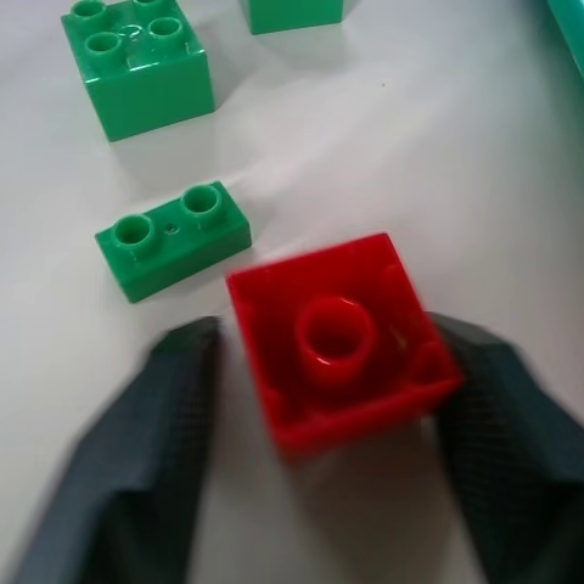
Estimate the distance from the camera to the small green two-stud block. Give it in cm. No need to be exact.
Around 11 centimetres
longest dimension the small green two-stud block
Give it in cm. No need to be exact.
Around 3 centimetres
